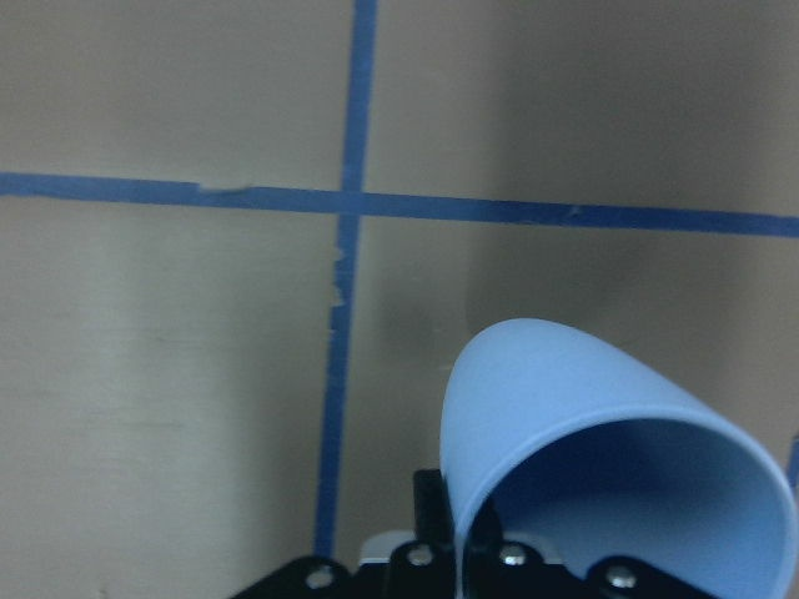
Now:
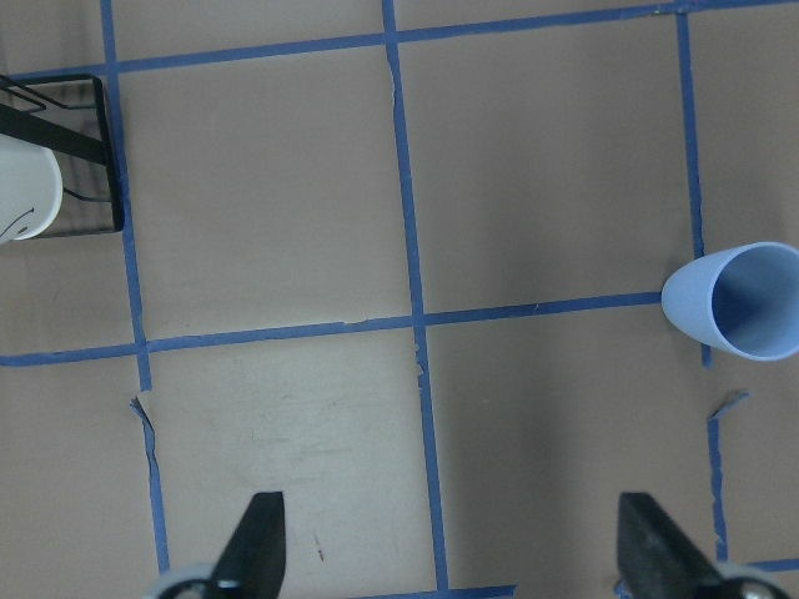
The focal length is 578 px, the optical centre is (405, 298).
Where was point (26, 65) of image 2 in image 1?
out of view
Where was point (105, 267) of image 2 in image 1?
out of view
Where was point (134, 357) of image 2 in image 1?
out of view
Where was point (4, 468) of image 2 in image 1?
out of view
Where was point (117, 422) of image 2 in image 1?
out of view
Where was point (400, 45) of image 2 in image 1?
out of view
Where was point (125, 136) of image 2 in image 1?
out of view
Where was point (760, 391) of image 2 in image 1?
hidden
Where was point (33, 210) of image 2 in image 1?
out of view
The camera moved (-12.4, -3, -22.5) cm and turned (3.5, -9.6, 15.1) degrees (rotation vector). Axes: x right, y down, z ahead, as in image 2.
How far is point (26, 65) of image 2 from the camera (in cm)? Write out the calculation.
In image 1: out of view, so can't triangulate
Estimated depth ≈ 49.0 cm
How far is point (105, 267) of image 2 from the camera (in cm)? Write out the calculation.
In image 1: out of view, so can't triangulate
Estimated depth ≈ 49.6 cm
